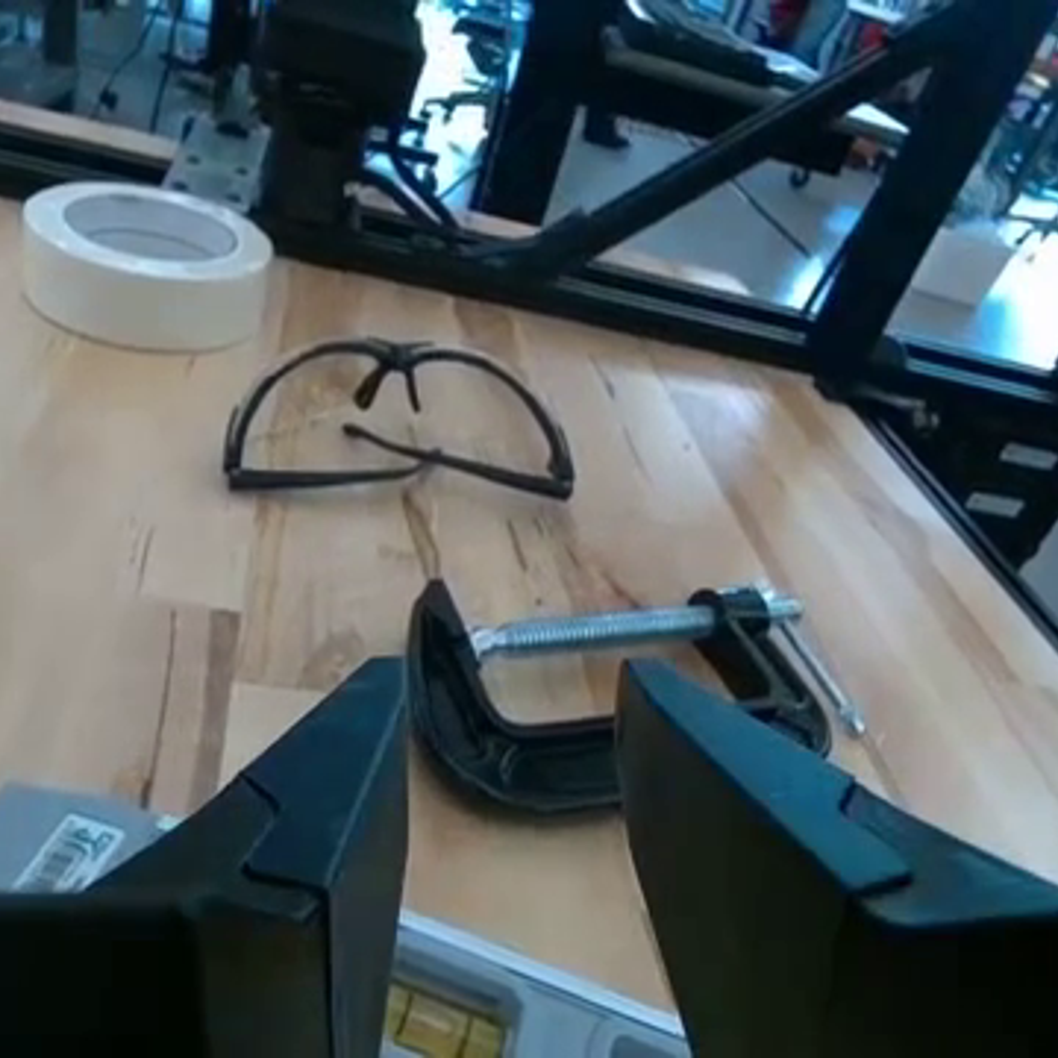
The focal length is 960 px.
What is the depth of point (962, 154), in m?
0.565
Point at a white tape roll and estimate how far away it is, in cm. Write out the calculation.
Position in the image: (142, 260)
Endpoints: (24, 252), (266, 284)
Apparent size = sqrt((266 - 24)^2 + (284 - 252)^2) = 244 px
Real size ≈ 10.8 cm
Distance = focal length * real size / apparent size = 960 * 10.8 / 244 = 42.5 cm
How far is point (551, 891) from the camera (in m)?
0.256
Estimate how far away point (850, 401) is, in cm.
62.9
